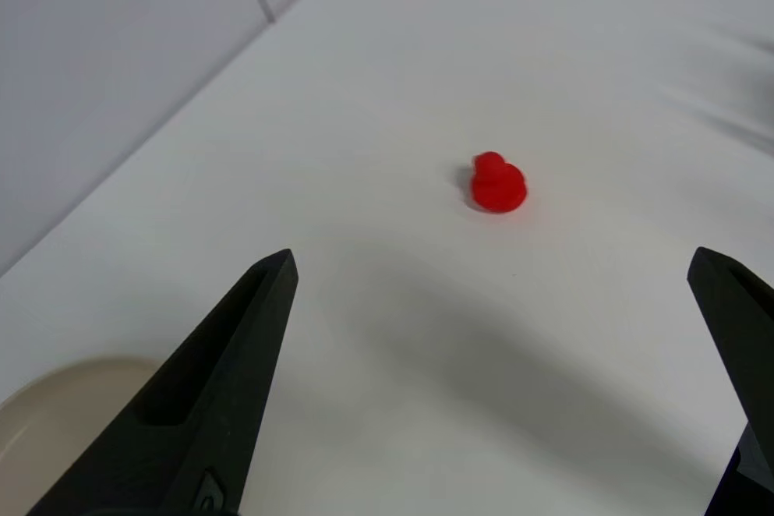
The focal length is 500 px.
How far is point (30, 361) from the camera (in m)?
0.414
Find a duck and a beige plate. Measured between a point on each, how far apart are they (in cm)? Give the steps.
Duck: at (496, 184), depth ≈ 40.7 cm
Beige plate: at (10, 444), depth ≈ 37.1 cm
Offset in the image plane ≈ 41.6 cm
Depth offset = 40.7 - 37.1 = 3.6 cm
Total distance = √(offset in the image plane² + depth offset²) = √(41.6² + 3.6²) = 41.8 cm
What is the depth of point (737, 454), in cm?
34.4
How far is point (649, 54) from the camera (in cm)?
49.2
